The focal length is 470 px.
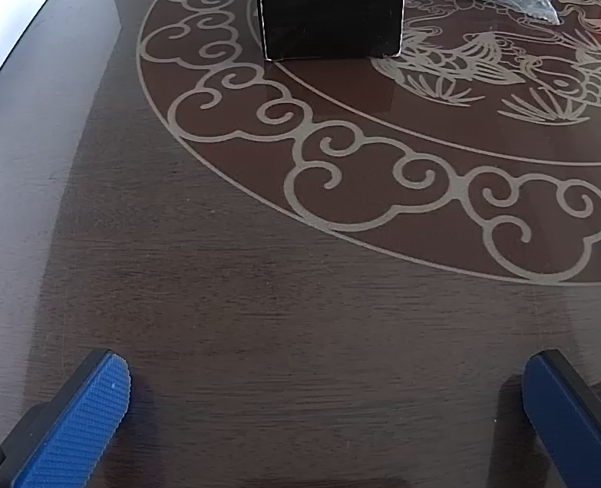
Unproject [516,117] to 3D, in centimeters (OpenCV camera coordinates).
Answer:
(8.4, -4.9, 16.7)

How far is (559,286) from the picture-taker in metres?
0.127

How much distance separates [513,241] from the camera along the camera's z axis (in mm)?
136

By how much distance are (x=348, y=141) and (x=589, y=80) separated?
125 mm

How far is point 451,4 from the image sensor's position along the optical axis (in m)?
0.217

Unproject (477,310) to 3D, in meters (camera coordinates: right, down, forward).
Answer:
(0.049, 0.019, 0.125)

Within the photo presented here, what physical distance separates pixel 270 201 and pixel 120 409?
0.255ft

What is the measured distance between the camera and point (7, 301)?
133 mm

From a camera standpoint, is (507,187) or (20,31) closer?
(507,187)

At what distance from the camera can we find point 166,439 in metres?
0.110

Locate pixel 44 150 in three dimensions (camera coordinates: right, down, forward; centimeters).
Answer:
(-10.4, -3.6, 17.0)

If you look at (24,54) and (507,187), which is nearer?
(507,187)

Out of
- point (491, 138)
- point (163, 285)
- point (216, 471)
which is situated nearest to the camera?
point (216, 471)

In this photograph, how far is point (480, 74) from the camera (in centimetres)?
18.2

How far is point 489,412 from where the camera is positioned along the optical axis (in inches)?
4.30

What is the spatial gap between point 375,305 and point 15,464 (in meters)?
0.097

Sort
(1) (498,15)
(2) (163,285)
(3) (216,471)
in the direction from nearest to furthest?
1. (3) (216,471)
2. (2) (163,285)
3. (1) (498,15)

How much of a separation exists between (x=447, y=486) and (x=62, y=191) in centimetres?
15.5

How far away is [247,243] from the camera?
0.461 feet

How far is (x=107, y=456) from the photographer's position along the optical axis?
107 mm

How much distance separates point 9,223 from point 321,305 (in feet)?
0.383

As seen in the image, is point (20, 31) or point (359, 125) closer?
point (359, 125)

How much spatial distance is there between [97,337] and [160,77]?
0.117 m
